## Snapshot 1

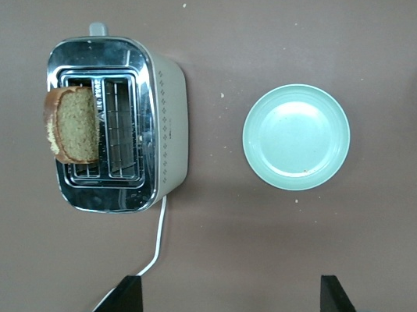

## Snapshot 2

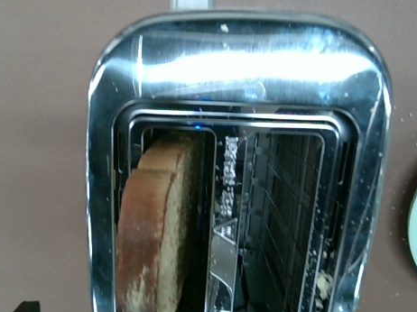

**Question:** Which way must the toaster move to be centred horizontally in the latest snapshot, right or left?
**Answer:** left

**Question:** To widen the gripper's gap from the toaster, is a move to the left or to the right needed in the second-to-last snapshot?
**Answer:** right

